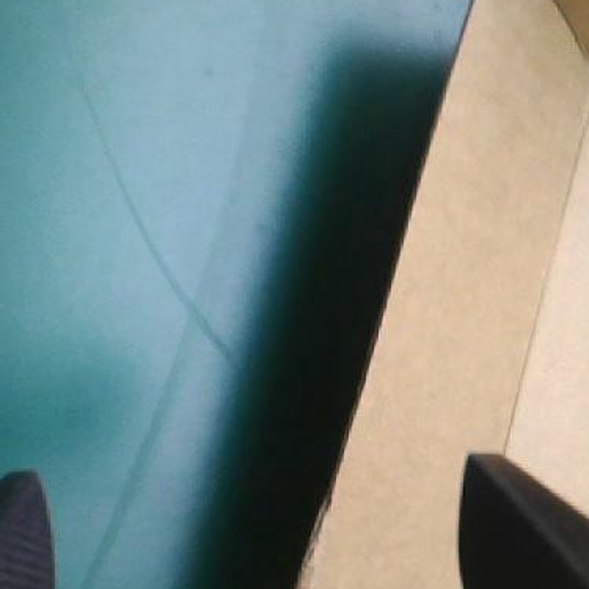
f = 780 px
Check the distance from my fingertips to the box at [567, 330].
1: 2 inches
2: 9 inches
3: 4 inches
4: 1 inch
2: 9 inches
